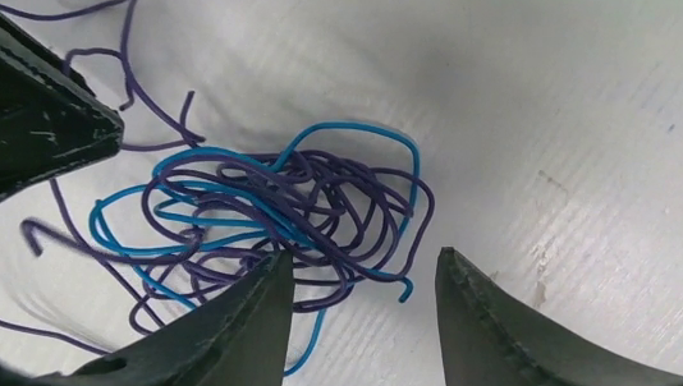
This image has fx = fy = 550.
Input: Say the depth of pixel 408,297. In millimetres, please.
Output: 180 mm
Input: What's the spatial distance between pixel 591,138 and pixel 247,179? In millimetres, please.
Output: 108 mm
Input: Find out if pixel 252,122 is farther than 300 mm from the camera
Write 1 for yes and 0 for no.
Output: 0
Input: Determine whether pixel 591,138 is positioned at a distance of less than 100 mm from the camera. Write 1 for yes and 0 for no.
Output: 0
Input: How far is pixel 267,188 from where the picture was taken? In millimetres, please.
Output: 178 mm
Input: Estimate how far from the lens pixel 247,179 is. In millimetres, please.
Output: 180 mm
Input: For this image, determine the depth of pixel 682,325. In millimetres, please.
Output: 165 mm
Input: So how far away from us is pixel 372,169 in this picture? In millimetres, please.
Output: 176 mm
